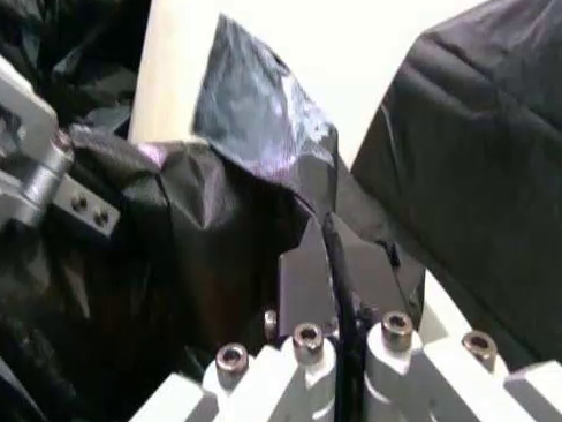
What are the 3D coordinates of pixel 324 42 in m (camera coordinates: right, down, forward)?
(0.049, -0.145, 0.435)

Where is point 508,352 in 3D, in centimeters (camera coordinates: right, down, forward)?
(19.9, 9.3, 31.9)

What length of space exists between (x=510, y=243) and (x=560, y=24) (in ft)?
0.431

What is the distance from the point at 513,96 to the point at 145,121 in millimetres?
564

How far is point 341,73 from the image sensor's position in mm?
426

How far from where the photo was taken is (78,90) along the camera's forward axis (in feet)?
2.073

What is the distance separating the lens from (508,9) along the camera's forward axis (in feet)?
1.022

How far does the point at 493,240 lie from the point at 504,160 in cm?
5.2

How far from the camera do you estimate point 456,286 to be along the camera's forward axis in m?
0.341

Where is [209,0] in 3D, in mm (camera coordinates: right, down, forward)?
(-104, -225, 545)

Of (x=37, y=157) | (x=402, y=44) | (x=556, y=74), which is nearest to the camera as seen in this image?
(x=37, y=157)

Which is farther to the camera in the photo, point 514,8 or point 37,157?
point 514,8

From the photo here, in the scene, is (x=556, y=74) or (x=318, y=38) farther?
(x=318, y=38)

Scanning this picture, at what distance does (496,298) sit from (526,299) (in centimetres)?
2.2

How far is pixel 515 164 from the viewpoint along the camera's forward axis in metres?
0.308

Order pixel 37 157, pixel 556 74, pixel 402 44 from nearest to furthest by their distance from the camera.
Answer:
pixel 37 157
pixel 556 74
pixel 402 44

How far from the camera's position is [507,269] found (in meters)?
0.316

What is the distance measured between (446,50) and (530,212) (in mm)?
130

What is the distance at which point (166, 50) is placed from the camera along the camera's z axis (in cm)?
61.5

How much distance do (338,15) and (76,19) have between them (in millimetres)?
422

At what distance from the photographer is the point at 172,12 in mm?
599

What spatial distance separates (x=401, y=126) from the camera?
0.368 meters

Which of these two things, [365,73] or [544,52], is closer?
[544,52]
